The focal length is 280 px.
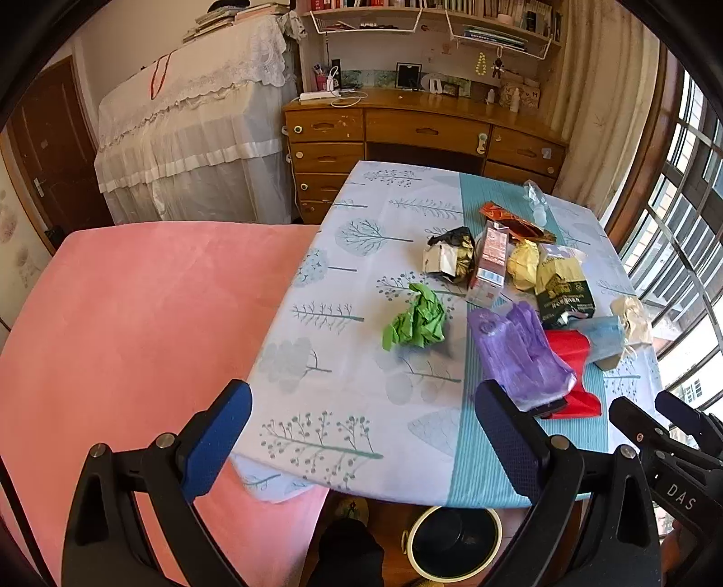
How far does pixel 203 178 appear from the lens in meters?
1.086

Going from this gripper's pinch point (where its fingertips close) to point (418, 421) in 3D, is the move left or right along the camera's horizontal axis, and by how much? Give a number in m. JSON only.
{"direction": "right", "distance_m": 0.060}

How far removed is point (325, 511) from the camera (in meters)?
0.684

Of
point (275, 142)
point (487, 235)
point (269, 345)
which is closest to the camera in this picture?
point (269, 345)

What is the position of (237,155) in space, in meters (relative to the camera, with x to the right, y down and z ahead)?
(-0.525, -0.643, 0.984)

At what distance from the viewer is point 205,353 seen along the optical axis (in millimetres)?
464

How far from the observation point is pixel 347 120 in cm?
91.3

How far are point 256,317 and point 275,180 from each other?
0.930 metres

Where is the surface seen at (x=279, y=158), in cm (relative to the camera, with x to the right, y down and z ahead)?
(-37.6, -68.3, 113.3)

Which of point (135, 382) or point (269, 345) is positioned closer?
point (269, 345)

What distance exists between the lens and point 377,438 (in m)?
0.258

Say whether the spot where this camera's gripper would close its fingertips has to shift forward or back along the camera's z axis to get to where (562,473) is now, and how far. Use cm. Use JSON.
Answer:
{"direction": "back", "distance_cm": 7.9}

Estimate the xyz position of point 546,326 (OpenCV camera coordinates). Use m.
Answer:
(0.245, 0.028, 0.309)

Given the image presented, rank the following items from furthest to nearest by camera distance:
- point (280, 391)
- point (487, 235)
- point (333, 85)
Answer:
point (333, 85)
point (487, 235)
point (280, 391)

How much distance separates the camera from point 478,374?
295 millimetres

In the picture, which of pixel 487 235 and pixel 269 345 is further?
pixel 487 235

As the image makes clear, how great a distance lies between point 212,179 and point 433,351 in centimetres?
128.4

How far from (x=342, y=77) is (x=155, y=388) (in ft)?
5.210

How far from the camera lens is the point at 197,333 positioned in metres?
0.490

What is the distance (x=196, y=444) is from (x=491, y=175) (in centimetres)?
121.3

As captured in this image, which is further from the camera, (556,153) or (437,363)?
(556,153)

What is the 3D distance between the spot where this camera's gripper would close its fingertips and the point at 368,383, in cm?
17.2

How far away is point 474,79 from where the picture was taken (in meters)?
0.974

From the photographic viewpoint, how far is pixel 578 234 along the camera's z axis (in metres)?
0.459

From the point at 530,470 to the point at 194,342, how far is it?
1.852 ft

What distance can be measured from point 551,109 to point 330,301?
1372 millimetres

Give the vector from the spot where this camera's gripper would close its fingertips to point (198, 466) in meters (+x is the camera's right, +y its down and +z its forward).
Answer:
(-0.050, 0.015, -0.066)
